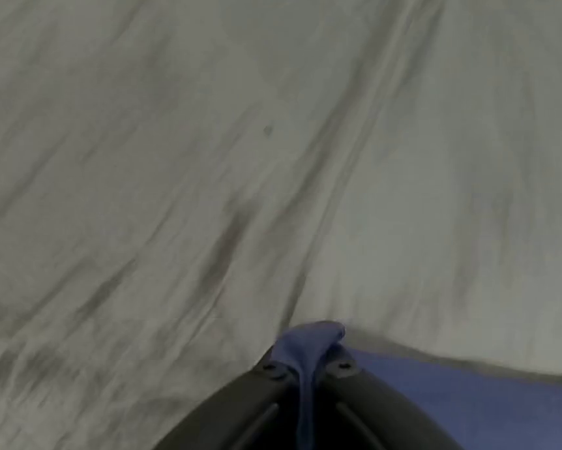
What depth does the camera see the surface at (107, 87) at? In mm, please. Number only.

138

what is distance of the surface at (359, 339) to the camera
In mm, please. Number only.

128

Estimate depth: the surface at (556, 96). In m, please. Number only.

0.188

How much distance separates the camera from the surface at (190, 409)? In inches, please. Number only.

4.4

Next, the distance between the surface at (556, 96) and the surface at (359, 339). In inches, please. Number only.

8.1

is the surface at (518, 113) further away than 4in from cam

Yes.

